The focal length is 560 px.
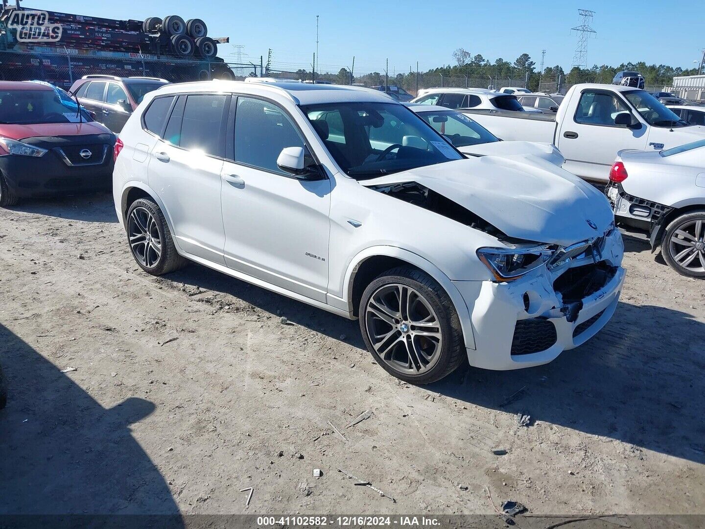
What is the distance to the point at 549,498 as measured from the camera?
9.45 ft

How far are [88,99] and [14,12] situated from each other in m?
9.27

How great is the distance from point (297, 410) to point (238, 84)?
281 cm

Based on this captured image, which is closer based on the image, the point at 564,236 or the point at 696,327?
the point at 564,236

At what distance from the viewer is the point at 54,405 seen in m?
3.59

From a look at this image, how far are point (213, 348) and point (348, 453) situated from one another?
5.33 feet

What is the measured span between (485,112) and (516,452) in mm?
8605

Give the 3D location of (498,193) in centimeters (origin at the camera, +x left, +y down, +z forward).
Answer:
(-99, -48, 383)

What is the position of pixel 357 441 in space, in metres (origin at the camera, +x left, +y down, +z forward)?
(-0.03, 1.04, 3.30)

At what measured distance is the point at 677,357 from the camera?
4.28 m

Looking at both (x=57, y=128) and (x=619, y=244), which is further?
(x=57, y=128)

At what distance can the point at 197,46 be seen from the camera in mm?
21953

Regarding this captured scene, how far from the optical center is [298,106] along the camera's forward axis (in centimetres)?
431

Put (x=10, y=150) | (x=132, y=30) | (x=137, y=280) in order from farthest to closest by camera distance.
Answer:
(x=132, y=30), (x=10, y=150), (x=137, y=280)

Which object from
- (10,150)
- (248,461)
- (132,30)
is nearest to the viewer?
(248,461)

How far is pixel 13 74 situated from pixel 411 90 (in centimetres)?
2600

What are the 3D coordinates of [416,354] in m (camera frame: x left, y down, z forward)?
(-0.43, 0.60, 3.76)

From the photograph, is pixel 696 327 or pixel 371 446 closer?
pixel 371 446

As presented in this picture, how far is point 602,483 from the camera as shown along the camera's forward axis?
300 centimetres

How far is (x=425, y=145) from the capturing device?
4.79m

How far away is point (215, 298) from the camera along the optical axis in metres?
5.31

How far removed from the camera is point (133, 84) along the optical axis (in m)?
12.0

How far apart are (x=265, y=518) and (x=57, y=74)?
19.9 meters
